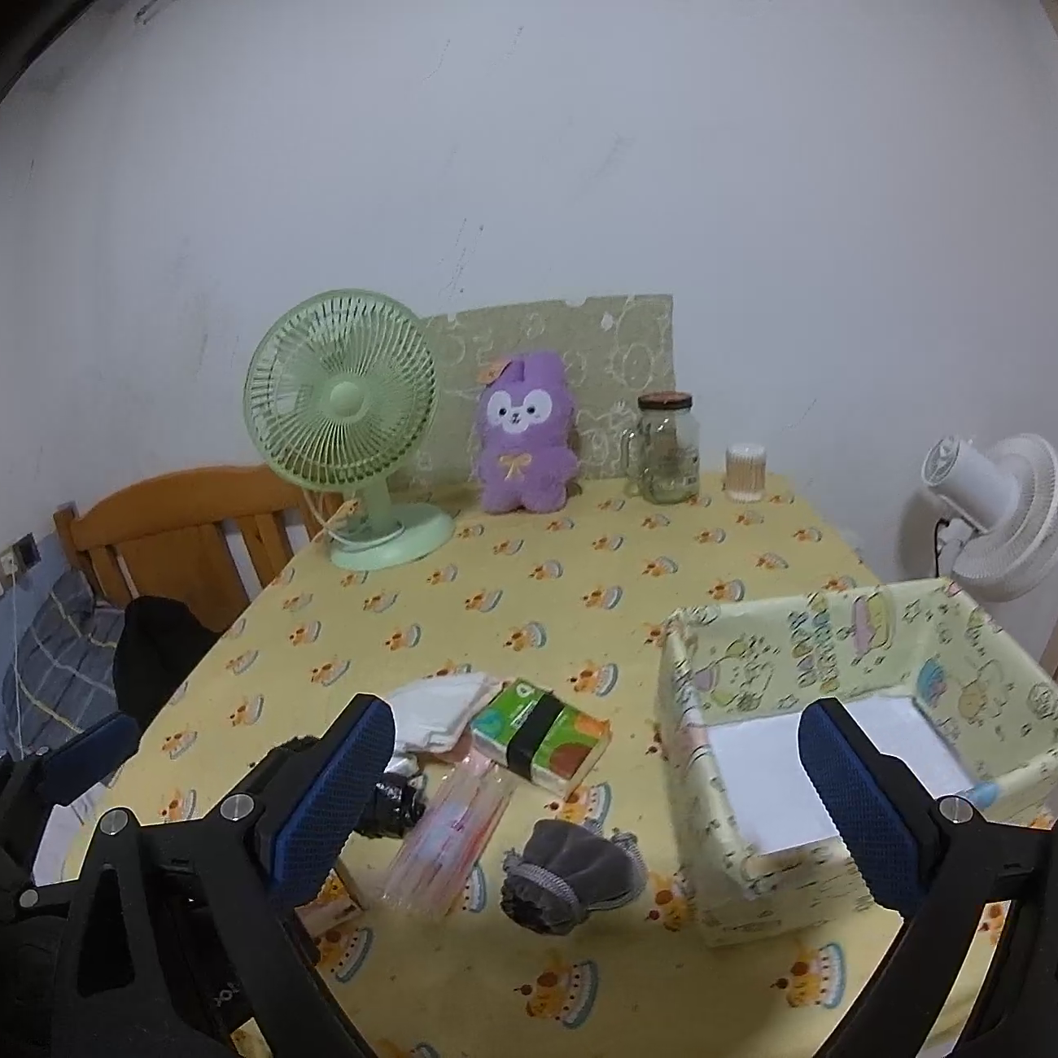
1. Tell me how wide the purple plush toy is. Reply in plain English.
The width across the purple plush toy works out to 0.124 m.
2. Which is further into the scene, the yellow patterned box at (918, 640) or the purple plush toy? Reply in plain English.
Between the yellow patterned box at (918, 640) and the purple plush toy, the one lying at greater depth is the purple plush toy.
